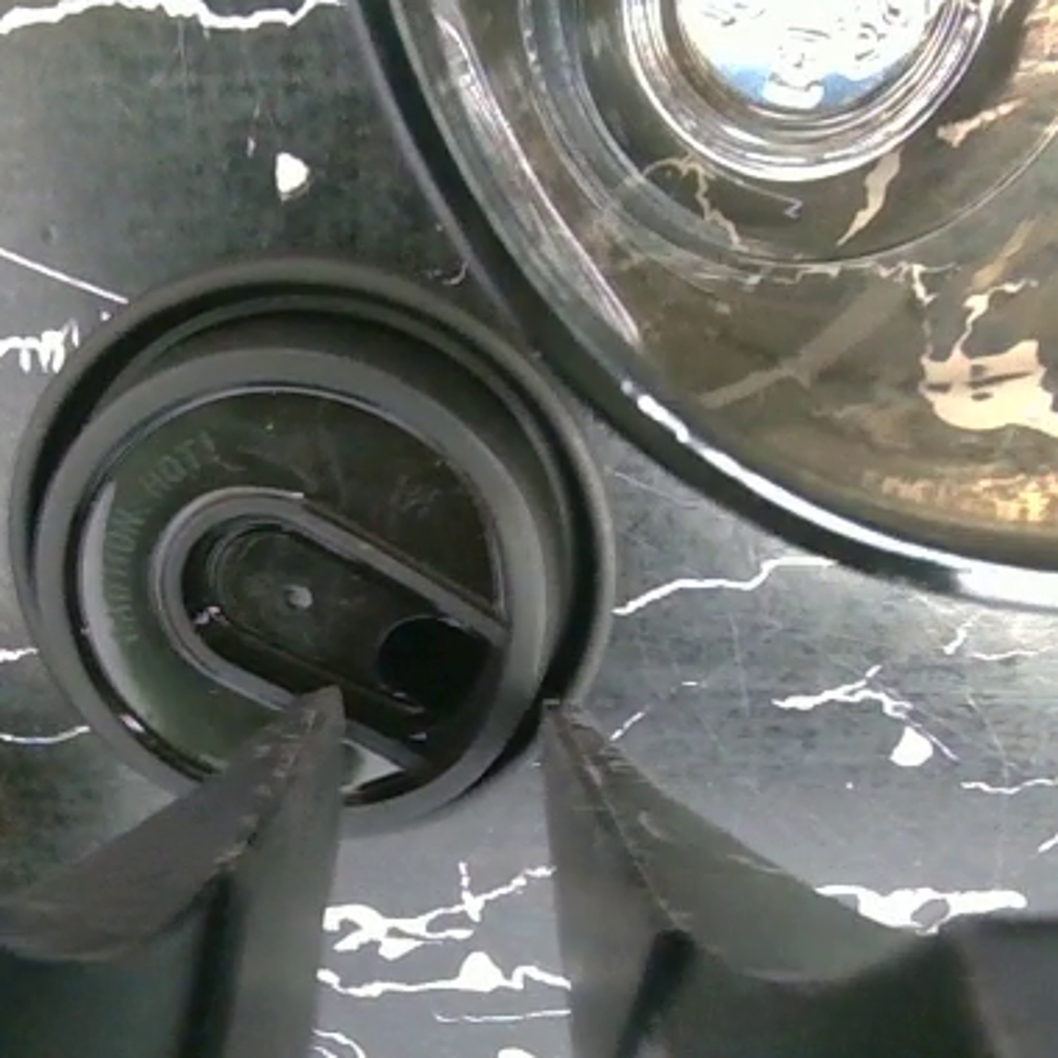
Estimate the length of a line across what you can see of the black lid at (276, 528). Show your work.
Real size ≈ 8.7 cm
Edge pixels: (14, 487), (608, 580)
Apparent size = √((608 - 14)² + (580 - 487)²) = 601 px
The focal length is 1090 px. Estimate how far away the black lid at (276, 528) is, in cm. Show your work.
Depth = focal length · real size / apparent size = 1090 · 8.7 / 601 = 15.8 cm
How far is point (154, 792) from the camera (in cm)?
18.2
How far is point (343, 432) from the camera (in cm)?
15.0
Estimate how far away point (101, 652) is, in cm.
16.0
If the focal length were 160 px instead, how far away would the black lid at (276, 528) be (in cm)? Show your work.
Depth = focal length · real size / apparent size = 160 · 8.7 / 601 = 2.3 cm
